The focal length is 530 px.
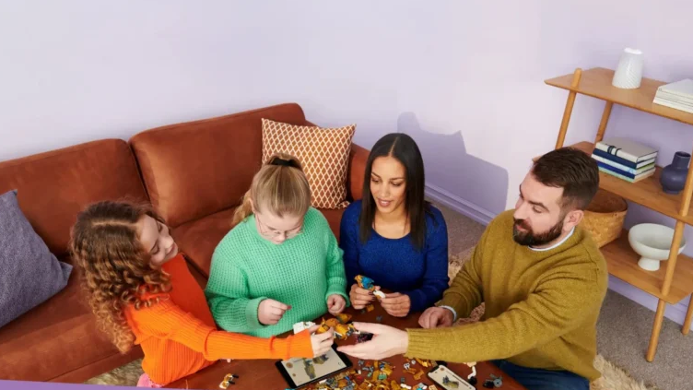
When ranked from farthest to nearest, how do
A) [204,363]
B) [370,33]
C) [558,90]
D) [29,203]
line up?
[370,33]
[558,90]
[29,203]
[204,363]

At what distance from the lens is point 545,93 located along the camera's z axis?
10.0ft

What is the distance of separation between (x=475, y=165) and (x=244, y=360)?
2.44 m

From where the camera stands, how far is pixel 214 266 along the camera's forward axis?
175 centimetres

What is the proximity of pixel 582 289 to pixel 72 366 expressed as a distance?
192 cm

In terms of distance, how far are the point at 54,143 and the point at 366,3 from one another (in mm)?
2101

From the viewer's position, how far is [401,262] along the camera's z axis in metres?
2.01

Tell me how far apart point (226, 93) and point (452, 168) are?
64.8 inches

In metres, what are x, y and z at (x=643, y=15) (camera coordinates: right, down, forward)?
(1.42, -0.86, 2.53)

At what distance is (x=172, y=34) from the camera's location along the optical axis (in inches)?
113

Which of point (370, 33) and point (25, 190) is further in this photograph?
point (370, 33)

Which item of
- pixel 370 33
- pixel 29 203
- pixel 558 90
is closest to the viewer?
pixel 29 203

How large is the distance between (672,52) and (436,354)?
77.1 inches

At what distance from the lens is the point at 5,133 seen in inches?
101

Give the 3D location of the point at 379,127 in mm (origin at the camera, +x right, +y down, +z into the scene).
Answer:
(246, -505, 3984)

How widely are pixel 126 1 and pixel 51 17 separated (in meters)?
0.36

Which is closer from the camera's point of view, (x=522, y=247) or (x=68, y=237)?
(x=522, y=247)

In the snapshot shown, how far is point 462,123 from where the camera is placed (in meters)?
3.58

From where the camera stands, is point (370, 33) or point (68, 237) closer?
point (68, 237)

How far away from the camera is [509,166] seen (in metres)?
3.39

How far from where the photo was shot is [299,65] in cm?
341

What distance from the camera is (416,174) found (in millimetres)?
1872

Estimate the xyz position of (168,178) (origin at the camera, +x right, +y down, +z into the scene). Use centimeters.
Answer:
(-90, -8, 269)
